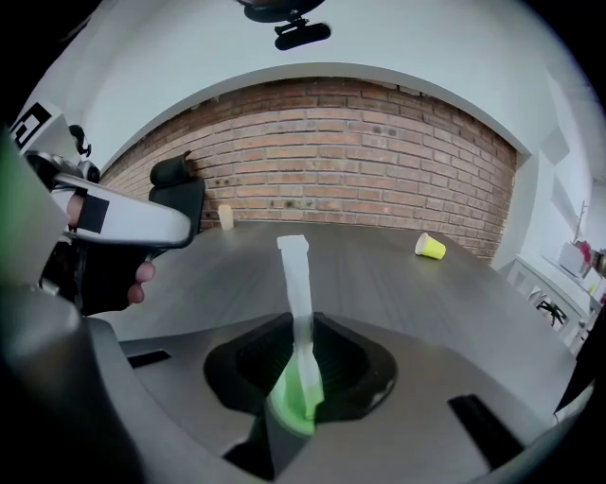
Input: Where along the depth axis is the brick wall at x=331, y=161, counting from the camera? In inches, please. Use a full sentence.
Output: Measured from the camera, the brick wall at x=331, y=161 is 22.0 inches away.
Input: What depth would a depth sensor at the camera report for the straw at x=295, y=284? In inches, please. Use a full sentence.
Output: The camera is separated from the straw at x=295, y=284 by 4.1 inches.
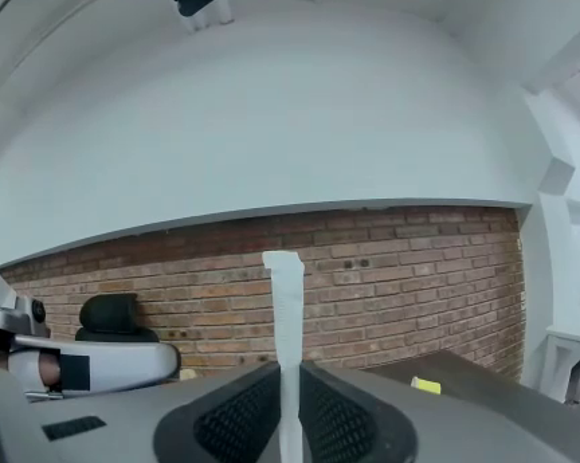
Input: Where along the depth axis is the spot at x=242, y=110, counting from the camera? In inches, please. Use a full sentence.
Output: Measured from the camera, the spot at x=242, y=110 is 31.5 inches away.
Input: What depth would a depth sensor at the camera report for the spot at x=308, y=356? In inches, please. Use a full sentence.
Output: The camera is separated from the spot at x=308, y=356 by 27.6 inches.
